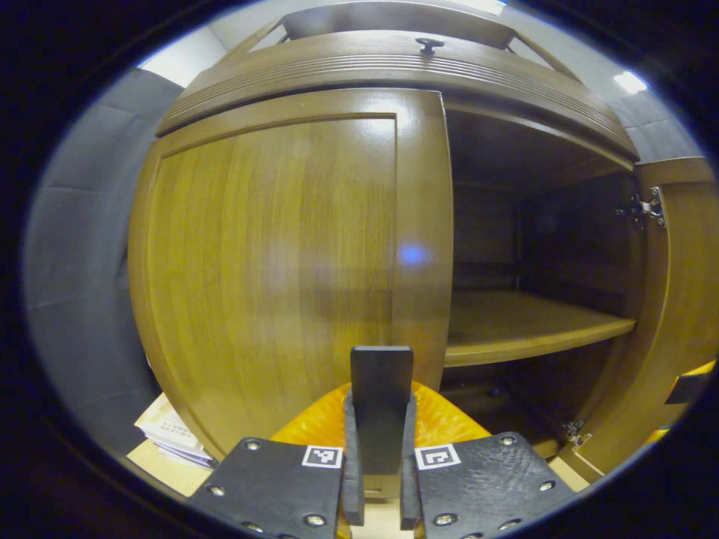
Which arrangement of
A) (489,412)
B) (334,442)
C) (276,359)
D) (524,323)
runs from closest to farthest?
(334,442) → (276,359) → (524,323) → (489,412)

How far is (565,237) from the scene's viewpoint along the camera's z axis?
0.316m

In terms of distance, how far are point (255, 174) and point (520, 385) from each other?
0.674 m

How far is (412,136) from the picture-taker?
0.444 ft

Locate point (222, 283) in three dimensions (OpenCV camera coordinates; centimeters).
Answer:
(-9.8, 1.1, 15.1)

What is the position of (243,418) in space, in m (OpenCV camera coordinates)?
(-0.114, 0.157, 0.165)

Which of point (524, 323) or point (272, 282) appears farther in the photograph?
point (524, 323)

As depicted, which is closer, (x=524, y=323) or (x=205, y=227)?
(x=205, y=227)

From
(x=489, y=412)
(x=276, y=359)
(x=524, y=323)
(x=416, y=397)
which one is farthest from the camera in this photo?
(x=489, y=412)

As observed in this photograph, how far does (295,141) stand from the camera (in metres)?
0.140

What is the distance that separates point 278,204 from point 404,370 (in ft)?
0.435

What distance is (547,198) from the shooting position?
1.179 ft

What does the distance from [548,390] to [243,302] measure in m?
0.553

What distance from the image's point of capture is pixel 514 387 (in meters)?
0.444

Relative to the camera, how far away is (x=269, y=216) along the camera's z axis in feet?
0.476

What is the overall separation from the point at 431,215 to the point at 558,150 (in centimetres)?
22.1

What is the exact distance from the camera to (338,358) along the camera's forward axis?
0.496ft

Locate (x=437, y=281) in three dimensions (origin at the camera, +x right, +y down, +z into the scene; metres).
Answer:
(0.048, 0.008, 0.143)

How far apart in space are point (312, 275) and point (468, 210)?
1.519 feet

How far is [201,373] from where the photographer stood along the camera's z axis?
162 millimetres

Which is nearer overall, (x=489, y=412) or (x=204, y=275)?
(x=204, y=275)

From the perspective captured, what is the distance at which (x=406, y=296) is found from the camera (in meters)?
0.145

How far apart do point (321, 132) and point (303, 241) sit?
88mm
